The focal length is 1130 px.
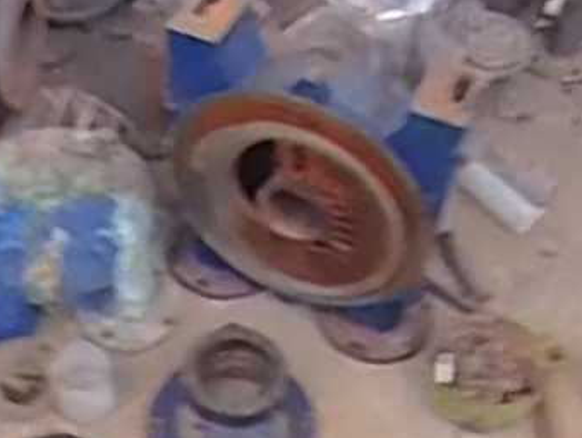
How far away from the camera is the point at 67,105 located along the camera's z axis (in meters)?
1.795

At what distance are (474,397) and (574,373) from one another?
6.59 inches

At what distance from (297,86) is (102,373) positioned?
53.1 cm

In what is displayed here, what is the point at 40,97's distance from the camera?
1817mm

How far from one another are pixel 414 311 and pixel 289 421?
0.266 metres

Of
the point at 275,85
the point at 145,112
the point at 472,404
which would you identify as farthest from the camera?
the point at 145,112

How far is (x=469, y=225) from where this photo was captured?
6.198ft

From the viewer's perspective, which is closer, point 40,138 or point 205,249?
point 40,138

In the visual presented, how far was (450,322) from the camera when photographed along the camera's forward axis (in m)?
1.739

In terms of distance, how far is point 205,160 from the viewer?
1640 millimetres

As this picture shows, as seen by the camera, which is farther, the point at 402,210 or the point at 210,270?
the point at 210,270

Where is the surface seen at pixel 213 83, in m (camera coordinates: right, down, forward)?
(-0.105, -0.184, 1.527)

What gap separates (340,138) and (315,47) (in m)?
0.498

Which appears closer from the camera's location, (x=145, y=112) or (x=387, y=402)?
(x=387, y=402)

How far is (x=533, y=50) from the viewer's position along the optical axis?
2152mm

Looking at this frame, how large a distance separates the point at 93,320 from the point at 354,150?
50.7cm

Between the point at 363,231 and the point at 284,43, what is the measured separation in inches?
15.41

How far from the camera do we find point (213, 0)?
60.15 inches

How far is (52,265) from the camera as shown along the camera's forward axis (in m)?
1.603

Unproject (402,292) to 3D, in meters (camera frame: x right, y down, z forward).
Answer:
(0.168, 0.111, 1.724)

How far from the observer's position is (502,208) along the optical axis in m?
1.968

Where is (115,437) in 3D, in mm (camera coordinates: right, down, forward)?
(-252, 314, 1629)

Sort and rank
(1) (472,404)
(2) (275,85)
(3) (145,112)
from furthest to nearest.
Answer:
(3) (145,112), (1) (472,404), (2) (275,85)
